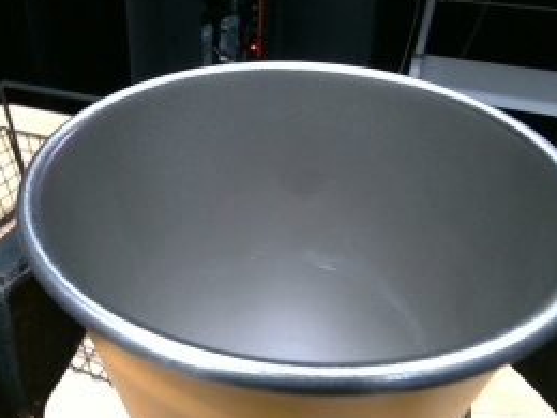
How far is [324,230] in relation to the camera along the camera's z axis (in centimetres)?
12.7

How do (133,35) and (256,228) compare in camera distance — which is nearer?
(256,228)

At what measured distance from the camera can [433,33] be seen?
182.7 cm

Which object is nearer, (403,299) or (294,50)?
(403,299)

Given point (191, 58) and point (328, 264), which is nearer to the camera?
point (328, 264)

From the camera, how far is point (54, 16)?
1.377 meters

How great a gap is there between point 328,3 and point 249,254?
5.494 ft

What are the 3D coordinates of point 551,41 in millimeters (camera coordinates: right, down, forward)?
(969, -597, 1731)

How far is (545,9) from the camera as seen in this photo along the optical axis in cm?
168.5

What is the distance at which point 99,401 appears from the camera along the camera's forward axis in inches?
10.44

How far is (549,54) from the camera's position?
69.03 inches

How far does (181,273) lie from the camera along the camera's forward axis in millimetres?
117

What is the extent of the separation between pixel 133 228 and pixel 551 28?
1997 millimetres

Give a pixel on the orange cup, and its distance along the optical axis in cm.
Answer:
(313, 273), 13.0 cm

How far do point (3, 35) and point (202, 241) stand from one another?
1.485 metres

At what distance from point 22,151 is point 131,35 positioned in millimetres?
1128

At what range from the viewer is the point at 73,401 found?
0.866 feet

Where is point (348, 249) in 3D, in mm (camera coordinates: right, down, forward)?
(18, 11, 125)
